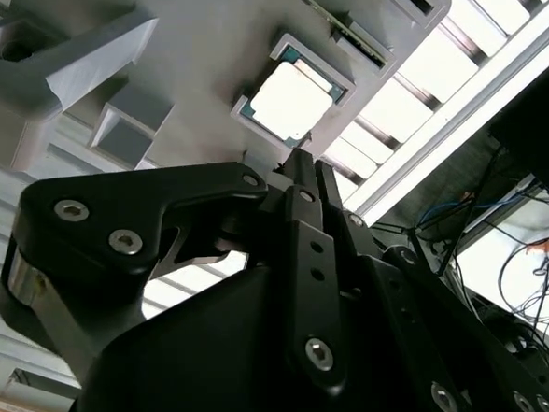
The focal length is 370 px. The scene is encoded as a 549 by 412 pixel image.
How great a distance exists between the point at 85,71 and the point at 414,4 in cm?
17.0

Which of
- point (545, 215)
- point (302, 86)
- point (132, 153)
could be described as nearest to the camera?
point (302, 86)

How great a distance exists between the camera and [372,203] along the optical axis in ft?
1.025

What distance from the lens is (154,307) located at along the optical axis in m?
0.397

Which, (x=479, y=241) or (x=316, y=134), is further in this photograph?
(x=479, y=241)

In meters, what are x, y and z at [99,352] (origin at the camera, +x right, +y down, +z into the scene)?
(-0.029, 0.024, 0.062)

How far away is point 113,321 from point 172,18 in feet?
0.687

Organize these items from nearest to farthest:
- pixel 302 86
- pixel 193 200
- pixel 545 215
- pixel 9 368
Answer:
pixel 193 200, pixel 302 86, pixel 9 368, pixel 545 215

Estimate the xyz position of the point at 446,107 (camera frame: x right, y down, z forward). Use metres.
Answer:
(0.123, -0.070, 0.260)

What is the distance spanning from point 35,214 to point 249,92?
19.9 centimetres

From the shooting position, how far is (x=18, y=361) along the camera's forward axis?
45.9 centimetres

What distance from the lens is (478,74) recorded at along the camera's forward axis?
24.6 centimetres

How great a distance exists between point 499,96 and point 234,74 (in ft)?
0.607

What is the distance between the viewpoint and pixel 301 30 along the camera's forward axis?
226mm

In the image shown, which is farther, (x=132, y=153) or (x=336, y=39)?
(x=132, y=153)

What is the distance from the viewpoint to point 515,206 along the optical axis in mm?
1161

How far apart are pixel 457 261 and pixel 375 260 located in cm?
135.6

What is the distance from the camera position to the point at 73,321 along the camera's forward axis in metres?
0.067

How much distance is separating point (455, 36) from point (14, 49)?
0.896 ft

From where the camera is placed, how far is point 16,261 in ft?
0.255

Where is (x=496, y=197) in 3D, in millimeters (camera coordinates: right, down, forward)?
(654, -25, 1074)

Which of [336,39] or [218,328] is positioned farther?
[336,39]

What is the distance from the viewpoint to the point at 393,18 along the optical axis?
0.219m
